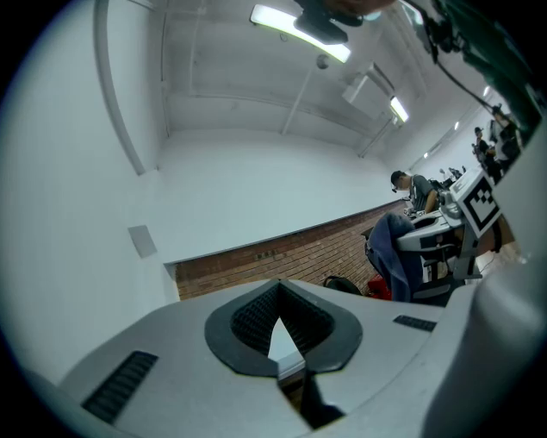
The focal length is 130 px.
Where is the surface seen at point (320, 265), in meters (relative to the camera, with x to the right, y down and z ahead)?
(0.485, 0.484, 1.250)

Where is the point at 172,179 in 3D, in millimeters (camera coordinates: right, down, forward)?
(-978, -377, 1054)

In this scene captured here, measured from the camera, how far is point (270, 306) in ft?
0.300

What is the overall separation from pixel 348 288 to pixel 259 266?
0.740 meters

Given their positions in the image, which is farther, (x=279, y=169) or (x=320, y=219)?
(x=279, y=169)

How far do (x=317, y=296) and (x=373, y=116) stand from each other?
12.158 feet

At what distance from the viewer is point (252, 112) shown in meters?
1.542

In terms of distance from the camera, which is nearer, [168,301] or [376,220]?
[168,301]

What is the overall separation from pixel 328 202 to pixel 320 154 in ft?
3.417

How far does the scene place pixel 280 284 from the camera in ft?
0.323

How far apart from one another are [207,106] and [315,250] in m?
2.201

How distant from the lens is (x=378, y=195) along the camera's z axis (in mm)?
2106

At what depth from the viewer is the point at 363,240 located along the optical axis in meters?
1.603

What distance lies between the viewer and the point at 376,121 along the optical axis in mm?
2144

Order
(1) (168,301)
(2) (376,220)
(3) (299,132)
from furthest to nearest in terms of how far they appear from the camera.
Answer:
(3) (299,132)
(2) (376,220)
(1) (168,301)

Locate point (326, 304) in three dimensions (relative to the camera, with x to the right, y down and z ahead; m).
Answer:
(0.032, 0.051, 0.066)

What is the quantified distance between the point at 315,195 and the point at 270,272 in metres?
1.019

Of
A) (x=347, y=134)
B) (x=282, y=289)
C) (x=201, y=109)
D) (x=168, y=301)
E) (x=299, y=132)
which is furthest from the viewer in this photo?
(x=347, y=134)

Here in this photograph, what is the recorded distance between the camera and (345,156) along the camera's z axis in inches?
93.94

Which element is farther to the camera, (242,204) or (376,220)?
(376,220)

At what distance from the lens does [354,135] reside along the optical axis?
2476 mm

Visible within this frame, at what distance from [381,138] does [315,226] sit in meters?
3.653

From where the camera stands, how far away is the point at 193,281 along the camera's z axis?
2.912 feet
